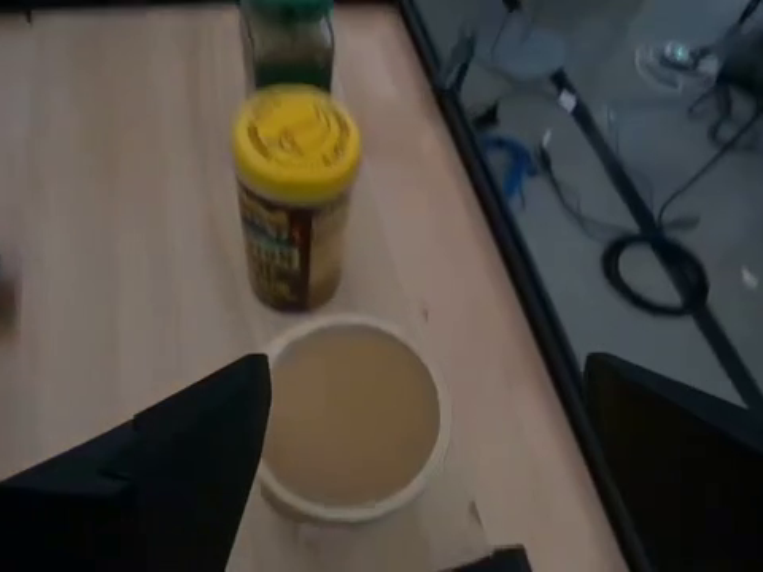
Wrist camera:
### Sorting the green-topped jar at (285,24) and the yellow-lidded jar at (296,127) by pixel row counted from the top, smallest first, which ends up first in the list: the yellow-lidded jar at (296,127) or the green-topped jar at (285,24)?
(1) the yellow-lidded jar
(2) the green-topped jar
(2)

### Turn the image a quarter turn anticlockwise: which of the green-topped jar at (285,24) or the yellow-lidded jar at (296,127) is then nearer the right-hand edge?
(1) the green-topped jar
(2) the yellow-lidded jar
(2)

